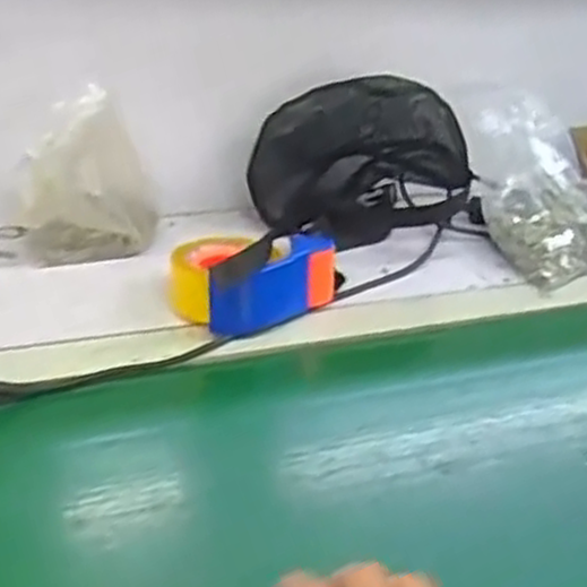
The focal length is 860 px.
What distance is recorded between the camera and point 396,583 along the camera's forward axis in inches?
17.04

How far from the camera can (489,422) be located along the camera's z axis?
0.751 meters

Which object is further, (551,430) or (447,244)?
(447,244)

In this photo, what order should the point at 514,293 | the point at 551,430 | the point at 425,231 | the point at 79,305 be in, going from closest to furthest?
the point at 551,430 → the point at 79,305 → the point at 514,293 → the point at 425,231

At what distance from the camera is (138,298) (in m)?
0.836

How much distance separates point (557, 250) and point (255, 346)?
369mm

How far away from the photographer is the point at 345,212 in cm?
105.0

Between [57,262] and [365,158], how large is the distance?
38.5 cm

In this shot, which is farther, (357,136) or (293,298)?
(357,136)

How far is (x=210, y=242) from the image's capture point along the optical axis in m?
0.836

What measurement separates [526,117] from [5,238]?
59.7 cm

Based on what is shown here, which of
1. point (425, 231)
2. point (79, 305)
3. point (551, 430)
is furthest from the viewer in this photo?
point (425, 231)

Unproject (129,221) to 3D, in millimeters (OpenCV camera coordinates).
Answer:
(-170, -75, 884)

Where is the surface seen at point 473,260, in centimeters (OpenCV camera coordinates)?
(20.1, -3.7, 97.5)

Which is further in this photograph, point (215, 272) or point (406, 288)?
point (406, 288)

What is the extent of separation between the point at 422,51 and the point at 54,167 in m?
1.413

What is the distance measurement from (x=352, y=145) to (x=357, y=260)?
148 millimetres

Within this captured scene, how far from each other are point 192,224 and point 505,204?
0.366m

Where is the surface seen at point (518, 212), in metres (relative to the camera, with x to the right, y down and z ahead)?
(0.259, -0.094, 1.006)

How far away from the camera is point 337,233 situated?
1.048 m

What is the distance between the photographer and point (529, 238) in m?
0.951

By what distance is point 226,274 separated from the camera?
753 mm

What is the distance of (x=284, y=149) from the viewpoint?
3.132 ft
